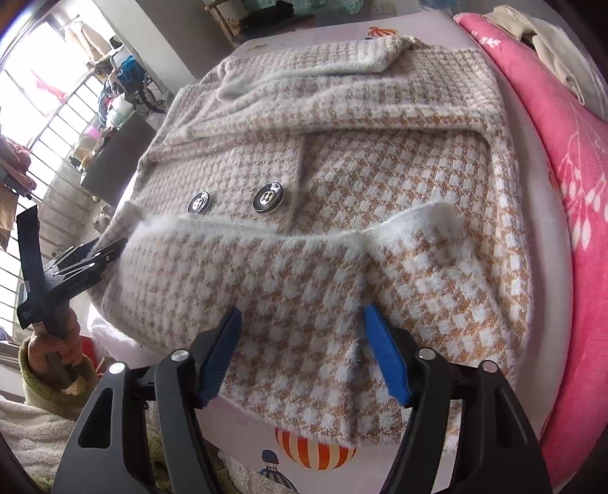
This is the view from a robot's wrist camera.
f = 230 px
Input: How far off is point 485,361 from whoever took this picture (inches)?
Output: approx. 2.4 in
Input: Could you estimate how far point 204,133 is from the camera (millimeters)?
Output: approx. 219 mm
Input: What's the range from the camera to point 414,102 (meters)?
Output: approx. 0.145 m
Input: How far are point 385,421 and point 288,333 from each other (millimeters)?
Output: approx. 72 mm
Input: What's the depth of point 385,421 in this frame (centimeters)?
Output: approx. 8.8 cm
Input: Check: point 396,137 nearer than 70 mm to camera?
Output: no
